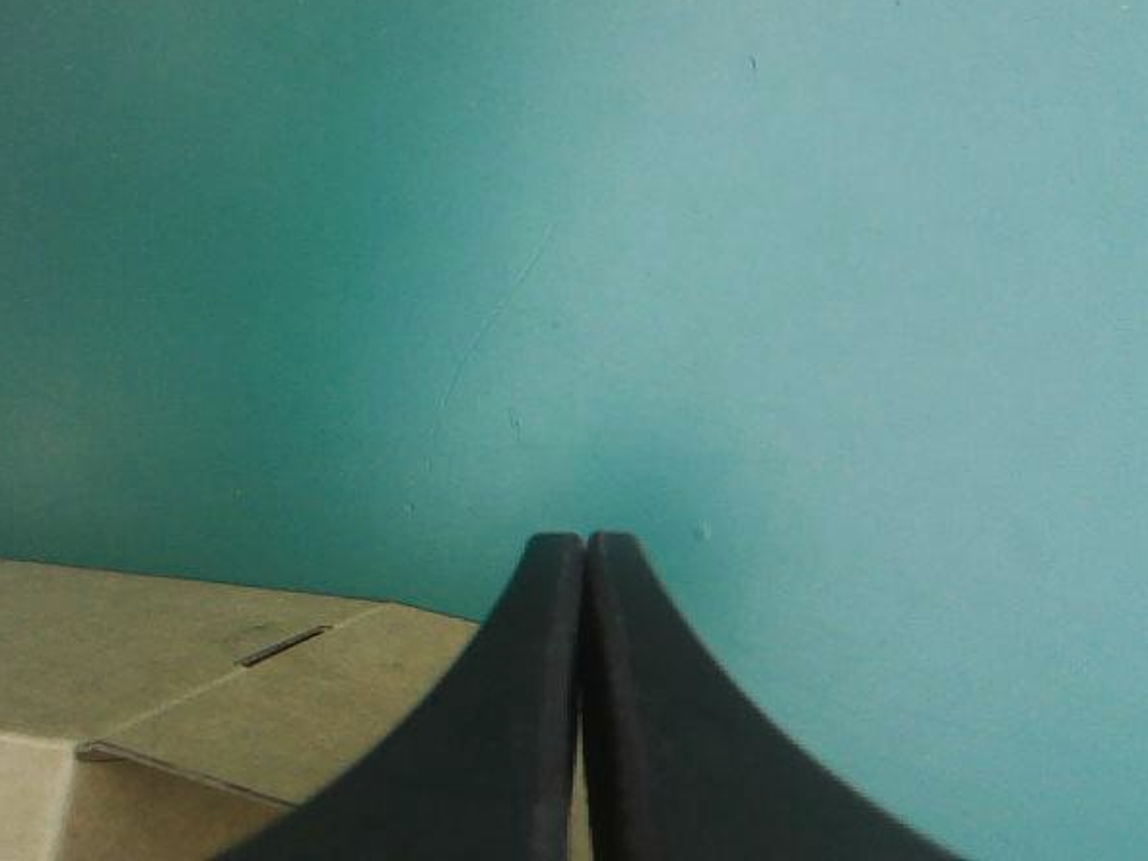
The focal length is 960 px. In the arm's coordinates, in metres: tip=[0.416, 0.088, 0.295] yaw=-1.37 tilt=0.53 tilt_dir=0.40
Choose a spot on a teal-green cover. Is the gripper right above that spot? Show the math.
Teal-green cover: at (389, 253)
Where the gripper would land: (638, 537)
Error right in the image ≈ -0.090 m
Error up in the image ≈ 0.098 m
Image right, in the arm's axes = (cos(yaw), sin(yaw)) = (cos(-1.37), sin(-1.37)) = (0.199, -0.980)
Image up, in the arm's axes = (-sin(yaw), cos(yaw)) = (0.980, 0.199)
Move = error right · image right + error up · image up = -0.090 · (0.199, -0.980) + 0.098 · (0.980, 0.199) = (0.078, 0.108) m
Target = tip + move = (0.416, 0.088) + (0.078, 0.108) = (0.494, 0.196) m
Length of the move = √(0.078² + 0.108²) = 0.133 m
Lined up (within 0.02 m)? 0.133 ≥ 0.02, so no
